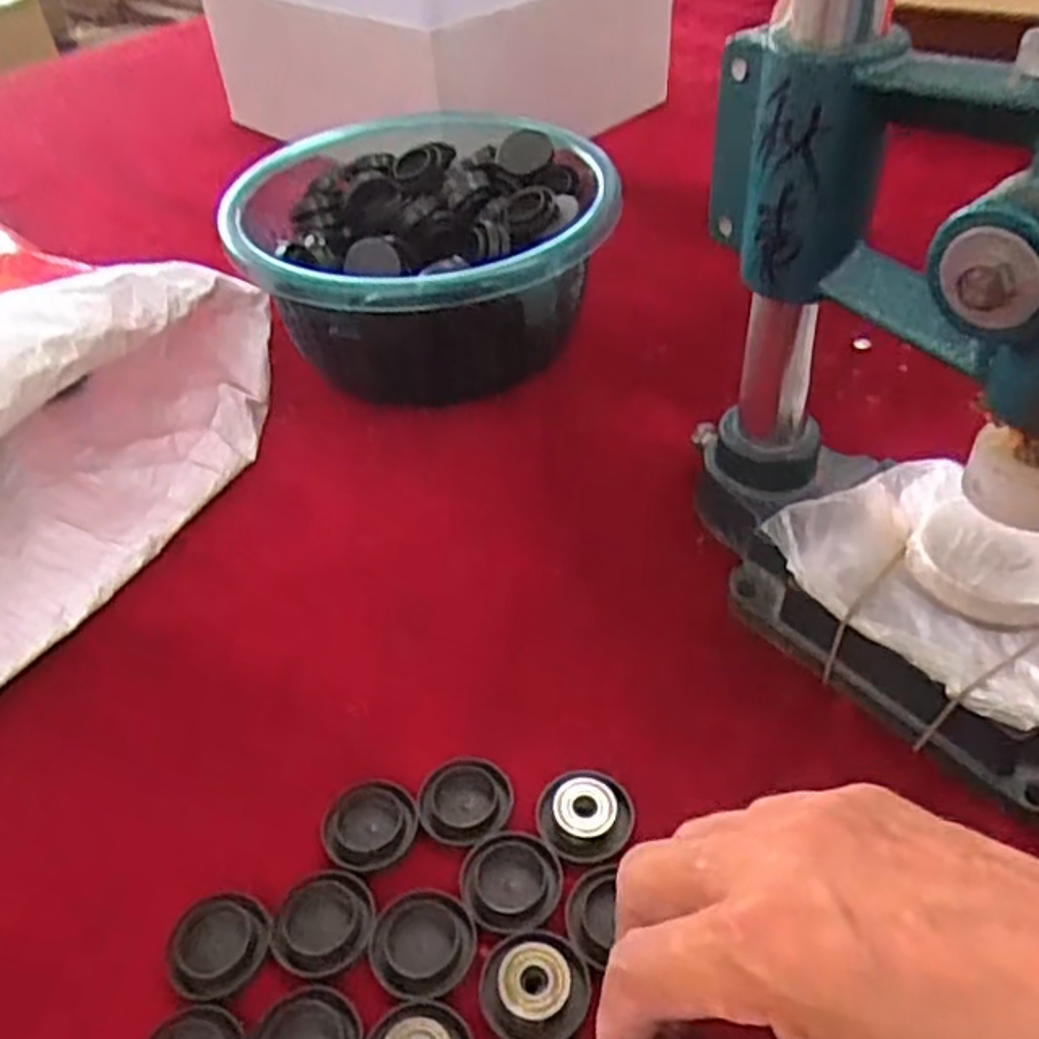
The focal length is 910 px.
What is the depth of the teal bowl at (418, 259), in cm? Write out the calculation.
Opposite edges: (216, 221), (618, 221)
Physical size ≈ 23.2 cm
Apparent size = 618 - 216 = 402 px
Depth = focal length · physical size / apparent size = 910 · 23.2 / 402 = 52.5 cm
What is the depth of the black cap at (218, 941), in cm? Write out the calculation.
Opposite edges: (220, 893), (219, 1003)
Physical size ≈ 3.5 cm
Apparent size = √((220 - 219)² + (1003 - 893)²) = 110 px
Depth = focal length · physical size / apparent size = 910 · 3.5 / 110 = 29.0 cm
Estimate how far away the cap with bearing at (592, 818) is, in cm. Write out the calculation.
Opposite edges: (536, 818), (635, 818)
Physical size ≈ 3.4 cm
Apparent size = 635 - 536 = 99 px
Depth = focal length · physical size / apparent size = 910 · 3.4 / 99 = 31.3 cm
